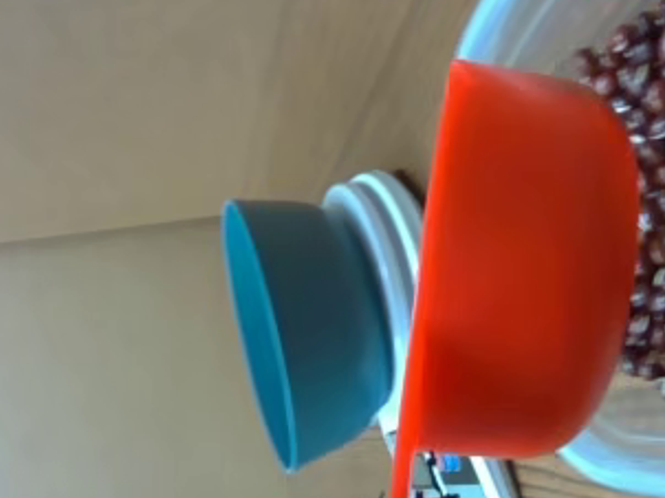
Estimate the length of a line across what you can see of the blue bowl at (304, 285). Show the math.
Actual size ≈ 13.7 cm
Edge pixels: (284, 204), (341, 444)
Size in the image = √((341 − 284)² + (444 − 204)²) = 247 px
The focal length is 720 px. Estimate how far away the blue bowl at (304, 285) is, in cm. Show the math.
Depth = focal length × actual size / size in the image = 720 × 13.7 / 247 = 39.9 cm
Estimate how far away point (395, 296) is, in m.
0.386
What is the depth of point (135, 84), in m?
0.702
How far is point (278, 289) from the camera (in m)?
0.357
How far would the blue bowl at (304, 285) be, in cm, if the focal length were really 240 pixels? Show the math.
Depth = focal length × actual size / size in the image = 240 × 13.7 / 247 = 13.3 cm
